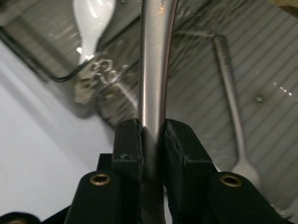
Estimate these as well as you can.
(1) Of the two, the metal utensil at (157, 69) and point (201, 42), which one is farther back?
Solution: point (201, 42)
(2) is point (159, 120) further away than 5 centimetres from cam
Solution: Yes
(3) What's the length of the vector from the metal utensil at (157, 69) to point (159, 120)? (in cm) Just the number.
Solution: 1.8
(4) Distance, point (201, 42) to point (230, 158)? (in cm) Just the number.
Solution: 11.9
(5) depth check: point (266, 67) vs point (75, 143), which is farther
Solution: point (266, 67)
